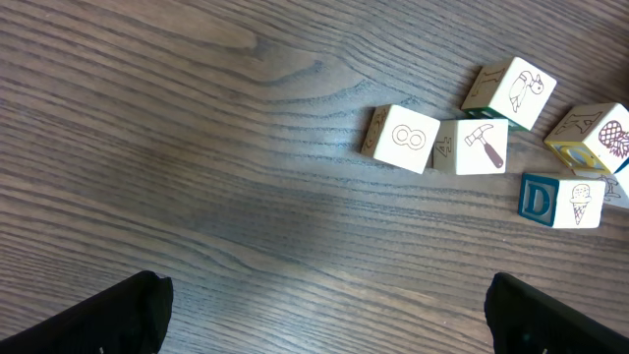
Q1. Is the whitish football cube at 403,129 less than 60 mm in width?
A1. Yep.

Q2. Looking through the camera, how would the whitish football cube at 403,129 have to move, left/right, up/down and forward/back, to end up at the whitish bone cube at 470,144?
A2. Right: 40 mm; down: 7 mm; forward: 7 mm.

